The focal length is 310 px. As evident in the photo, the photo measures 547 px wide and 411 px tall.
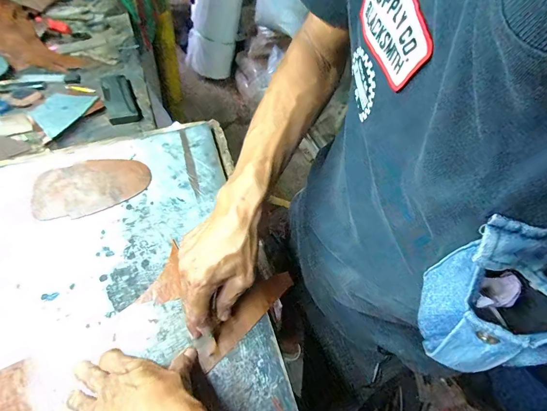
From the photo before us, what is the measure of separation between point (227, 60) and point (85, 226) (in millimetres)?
2032

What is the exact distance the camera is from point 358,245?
318mm

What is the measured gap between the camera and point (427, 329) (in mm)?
200

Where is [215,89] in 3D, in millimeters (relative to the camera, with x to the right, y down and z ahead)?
(-414, -820, 2222)

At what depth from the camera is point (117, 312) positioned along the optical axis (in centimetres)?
37.4

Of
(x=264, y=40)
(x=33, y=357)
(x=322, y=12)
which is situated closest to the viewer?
(x=322, y=12)

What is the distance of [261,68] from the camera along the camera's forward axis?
180.0 cm

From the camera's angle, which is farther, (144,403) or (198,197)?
(198,197)

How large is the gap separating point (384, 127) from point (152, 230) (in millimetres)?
338

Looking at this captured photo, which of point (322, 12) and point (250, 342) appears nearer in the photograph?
point (322, 12)

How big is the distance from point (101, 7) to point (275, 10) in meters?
0.973

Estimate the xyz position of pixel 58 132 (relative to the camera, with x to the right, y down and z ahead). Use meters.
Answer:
(-0.378, -0.128, 0.551)

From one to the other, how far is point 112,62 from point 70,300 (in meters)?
0.600

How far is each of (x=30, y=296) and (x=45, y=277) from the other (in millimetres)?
25

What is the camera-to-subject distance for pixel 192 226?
0.445m

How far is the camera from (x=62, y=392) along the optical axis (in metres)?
0.324

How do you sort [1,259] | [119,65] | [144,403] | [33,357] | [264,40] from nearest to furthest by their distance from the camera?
1. [144,403]
2. [33,357]
3. [1,259]
4. [119,65]
5. [264,40]

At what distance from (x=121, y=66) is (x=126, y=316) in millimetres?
609

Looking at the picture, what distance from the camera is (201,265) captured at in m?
0.305

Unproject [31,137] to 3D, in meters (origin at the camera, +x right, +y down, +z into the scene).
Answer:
(-0.427, -0.120, 0.552)

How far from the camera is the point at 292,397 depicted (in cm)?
33.2

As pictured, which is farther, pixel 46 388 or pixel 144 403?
pixel 46 388

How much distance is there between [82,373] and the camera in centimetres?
30.5
